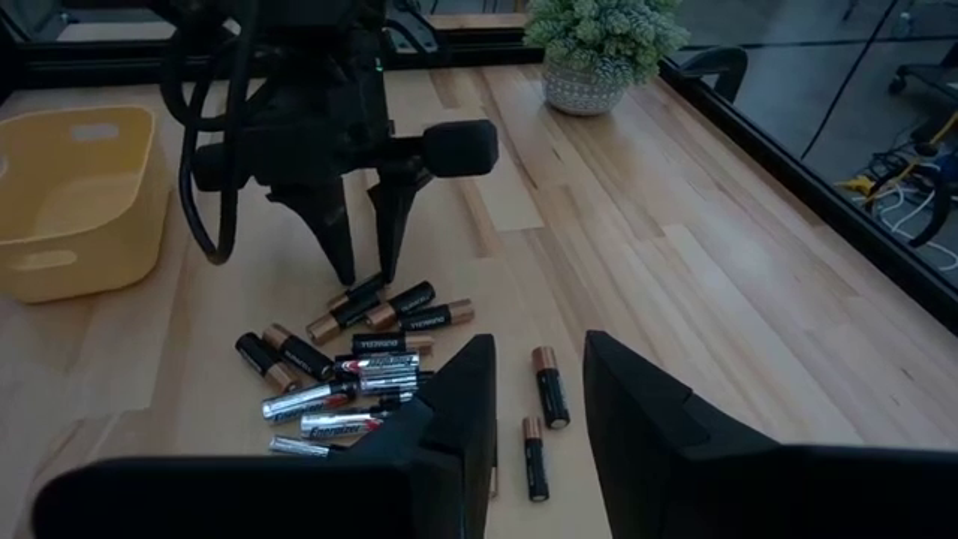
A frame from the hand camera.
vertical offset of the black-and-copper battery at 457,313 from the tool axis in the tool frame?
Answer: down by 3.2 in
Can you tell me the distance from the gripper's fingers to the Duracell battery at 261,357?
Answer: 8.8 in
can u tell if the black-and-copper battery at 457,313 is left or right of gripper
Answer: left
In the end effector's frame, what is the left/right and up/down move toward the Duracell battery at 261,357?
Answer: left by 5.5 in; down by 3.5 in
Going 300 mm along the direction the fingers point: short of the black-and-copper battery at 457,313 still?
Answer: no
